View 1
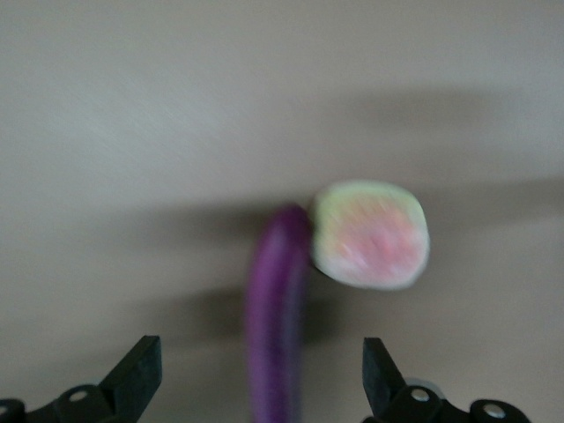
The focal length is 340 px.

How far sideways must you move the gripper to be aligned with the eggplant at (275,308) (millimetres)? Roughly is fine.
About 4 mm to the right, I think.

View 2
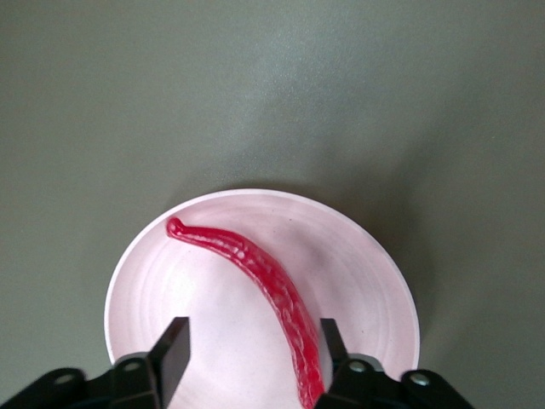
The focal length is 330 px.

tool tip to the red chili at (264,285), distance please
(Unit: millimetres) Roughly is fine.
45 mm, roughly.

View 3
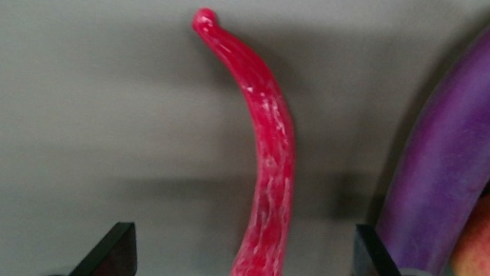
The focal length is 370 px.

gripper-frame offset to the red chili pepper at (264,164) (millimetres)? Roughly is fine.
That's 8 mm to the right, 24 mm up and 25 mm forward.

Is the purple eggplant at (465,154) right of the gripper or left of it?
Right, that's it.

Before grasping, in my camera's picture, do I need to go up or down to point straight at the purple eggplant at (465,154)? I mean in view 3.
Up.

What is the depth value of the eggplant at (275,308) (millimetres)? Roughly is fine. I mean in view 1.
Estimated at 218 mm.

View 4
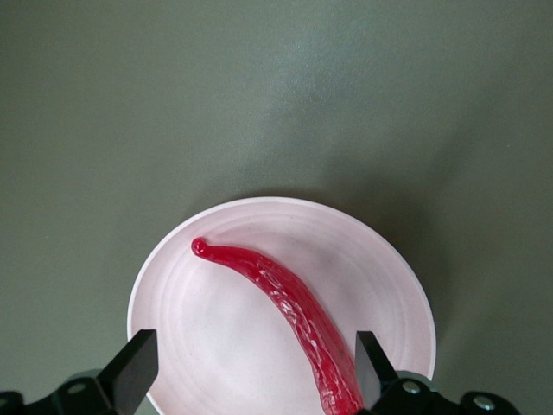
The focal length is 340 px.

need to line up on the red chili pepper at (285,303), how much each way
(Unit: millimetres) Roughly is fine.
14 mm to the right and 1 mm up to line up with the red chili pepper at (285,303).

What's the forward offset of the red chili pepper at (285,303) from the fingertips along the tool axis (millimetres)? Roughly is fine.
44 mm forward.

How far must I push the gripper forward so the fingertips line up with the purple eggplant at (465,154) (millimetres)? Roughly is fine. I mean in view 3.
7 mm.

